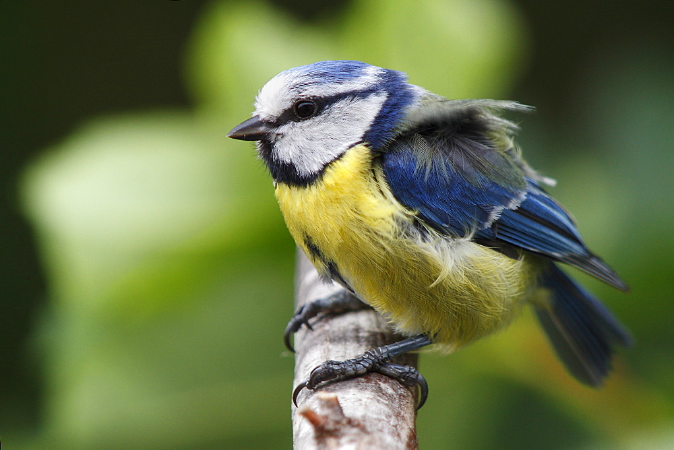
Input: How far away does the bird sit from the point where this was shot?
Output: About 20.2cm from the camera.
